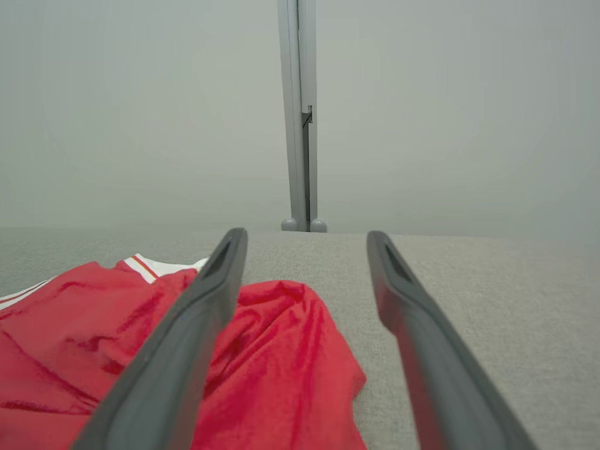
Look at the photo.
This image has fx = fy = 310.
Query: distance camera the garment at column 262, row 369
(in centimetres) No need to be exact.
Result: It's about 21 cm away.
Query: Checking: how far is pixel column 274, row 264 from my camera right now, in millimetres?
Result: It's 350 mm away.
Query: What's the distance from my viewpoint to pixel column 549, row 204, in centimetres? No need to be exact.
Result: The depth is 62 cm.
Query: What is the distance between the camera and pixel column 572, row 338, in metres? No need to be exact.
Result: About 0.24 m from the camera.
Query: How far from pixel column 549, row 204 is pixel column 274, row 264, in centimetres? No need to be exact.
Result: Around 63 cm.
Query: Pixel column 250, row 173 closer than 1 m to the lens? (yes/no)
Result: Yes.
